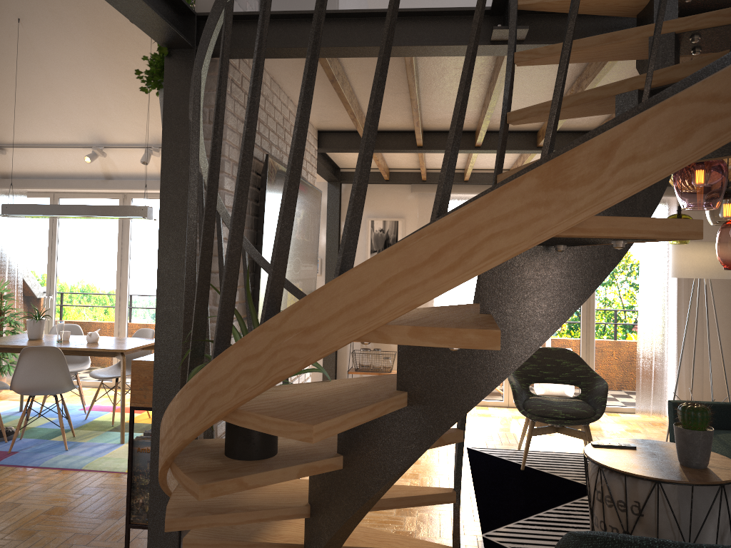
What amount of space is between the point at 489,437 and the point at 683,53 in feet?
13.4

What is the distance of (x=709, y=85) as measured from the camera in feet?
4.09

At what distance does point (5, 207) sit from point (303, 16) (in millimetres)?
4177

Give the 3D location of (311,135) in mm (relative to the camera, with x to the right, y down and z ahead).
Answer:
(-390, -810, 4577)

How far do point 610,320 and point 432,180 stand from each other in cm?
240

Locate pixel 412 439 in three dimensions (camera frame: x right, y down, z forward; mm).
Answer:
(132, 533, 1755)

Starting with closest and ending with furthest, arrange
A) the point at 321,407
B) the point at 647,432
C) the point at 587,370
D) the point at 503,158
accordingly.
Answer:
the point at 321,407
the point at 503,158
the point at 587,370
the point at 647,432

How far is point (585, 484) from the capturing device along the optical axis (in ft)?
14.3

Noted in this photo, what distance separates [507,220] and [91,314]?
7073 millimetres

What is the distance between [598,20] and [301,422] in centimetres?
202

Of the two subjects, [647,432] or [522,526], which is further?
[647,432]

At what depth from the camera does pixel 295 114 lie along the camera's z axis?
13.3ft

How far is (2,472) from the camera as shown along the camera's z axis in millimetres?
4301

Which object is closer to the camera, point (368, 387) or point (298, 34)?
point (368, 387)

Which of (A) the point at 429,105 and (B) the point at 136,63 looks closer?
(A) the point at 429,105

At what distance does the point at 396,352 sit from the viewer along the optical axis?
669 cm

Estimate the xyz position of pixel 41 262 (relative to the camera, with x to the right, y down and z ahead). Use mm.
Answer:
(-3811, 186, 7429)

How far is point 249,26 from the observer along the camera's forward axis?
2.68m

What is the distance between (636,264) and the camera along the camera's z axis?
263 inches

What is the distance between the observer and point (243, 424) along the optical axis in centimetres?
149

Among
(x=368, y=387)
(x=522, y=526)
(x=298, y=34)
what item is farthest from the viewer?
(x=522, y=526)

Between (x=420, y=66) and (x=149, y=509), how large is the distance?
2.41 m

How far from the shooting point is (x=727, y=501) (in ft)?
8.63
